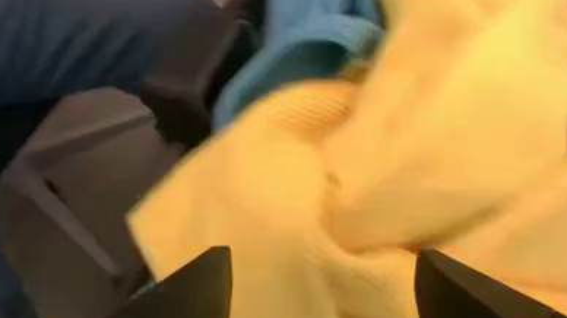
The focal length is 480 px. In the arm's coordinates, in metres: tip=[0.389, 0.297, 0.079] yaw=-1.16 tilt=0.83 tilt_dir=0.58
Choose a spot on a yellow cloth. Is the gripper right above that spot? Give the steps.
Yellow cloth: at (455, 196)
Where the gripper would land: (335, 283)
Gap right in the image ~ 0.035 m
Gap up in the image ~ 0.024 m
Image right, in the arm's axes = (cos(yaw), sin(yaw)) = (cos(-1.16), sin(-1.16)) = (0.399, -0.917)
Image up, in the arm's axes = (-sin(yaw), cos(yaw)) = (0.917, 0.399)
Move = gap right * image right + gap up * image up = 0.035 * (0.399, -0.917) + 0.024 * (0.917, 0.399) = (0.036, -0.023) m
Target = tip + move = (0.389, 0.297) + (0.036, -0.023) = (0.425, 0.274) m
Length of the move = sqrt(0.036**2 + (-0.023)**2) = 0.043 m
Lined up (within 0.02 m)? 0.043 >= 0.02, so no
